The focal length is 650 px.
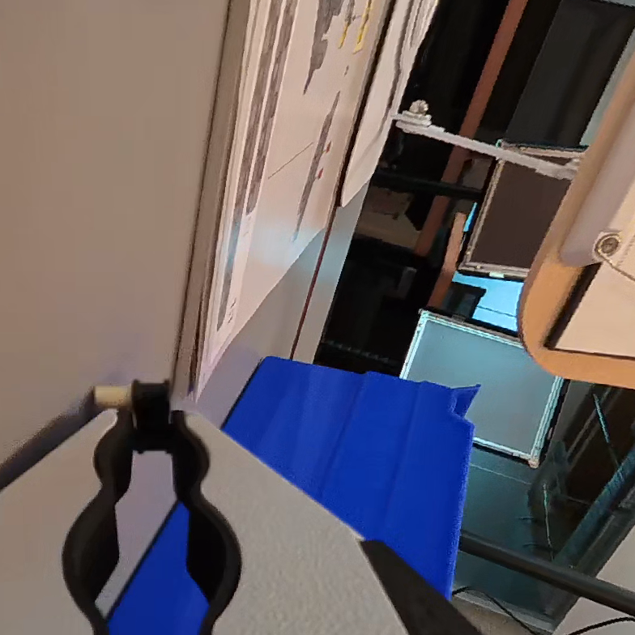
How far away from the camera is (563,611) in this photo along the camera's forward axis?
176.78 inches

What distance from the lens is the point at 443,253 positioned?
1766mm

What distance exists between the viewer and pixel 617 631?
4.39m

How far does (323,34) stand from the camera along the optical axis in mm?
238
